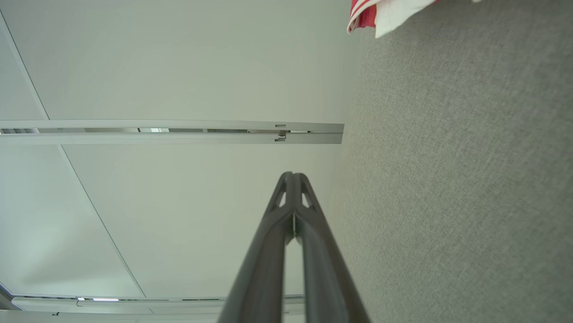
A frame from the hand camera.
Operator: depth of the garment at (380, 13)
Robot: 16.8 centimeters.
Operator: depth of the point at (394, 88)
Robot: 23.2 centimeters.
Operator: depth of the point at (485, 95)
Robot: 13.0 centimeters.
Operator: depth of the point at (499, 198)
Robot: 12.3 centimeters.
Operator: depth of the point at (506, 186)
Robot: 11.9 centimeters.
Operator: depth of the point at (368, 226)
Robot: 30.0 centimeters.
